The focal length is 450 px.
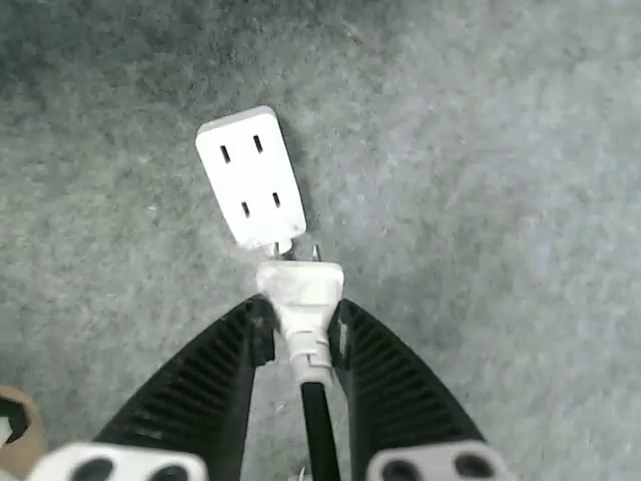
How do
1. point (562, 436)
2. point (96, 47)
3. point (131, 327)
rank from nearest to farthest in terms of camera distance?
point (96, 47), point (131, 327), point (562, 436)

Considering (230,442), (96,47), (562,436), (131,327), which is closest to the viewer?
(230,442)

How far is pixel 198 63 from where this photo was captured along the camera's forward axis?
0.17 meters

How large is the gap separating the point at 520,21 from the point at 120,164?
6.75 inches

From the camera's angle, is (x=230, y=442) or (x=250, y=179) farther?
(x=250, y=179)

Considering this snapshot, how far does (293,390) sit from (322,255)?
0.241 ft

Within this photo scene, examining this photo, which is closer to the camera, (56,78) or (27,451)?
(56,78)

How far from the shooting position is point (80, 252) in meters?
0.19

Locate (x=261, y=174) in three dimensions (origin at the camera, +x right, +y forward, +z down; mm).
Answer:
(-20, 170, -23)

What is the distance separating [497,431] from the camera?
0.26m

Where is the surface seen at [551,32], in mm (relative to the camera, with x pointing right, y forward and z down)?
(98, 189, -84)

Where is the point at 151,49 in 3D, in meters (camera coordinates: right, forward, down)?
(-0.061, 0.170, -0.069)

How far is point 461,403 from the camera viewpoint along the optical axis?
0.812 ft

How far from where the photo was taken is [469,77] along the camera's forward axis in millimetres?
191

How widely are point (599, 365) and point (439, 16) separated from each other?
20.3 cm

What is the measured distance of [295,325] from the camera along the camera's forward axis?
12.5 centimetres

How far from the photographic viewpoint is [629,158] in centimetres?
21.3

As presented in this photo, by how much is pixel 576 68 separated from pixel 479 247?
3.42 inches

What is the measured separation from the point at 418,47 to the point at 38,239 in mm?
173

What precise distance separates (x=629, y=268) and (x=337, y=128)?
0.17 meters

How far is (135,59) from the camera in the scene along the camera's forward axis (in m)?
0.17

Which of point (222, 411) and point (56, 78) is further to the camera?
point (56, 78)

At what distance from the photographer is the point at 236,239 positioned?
181mm
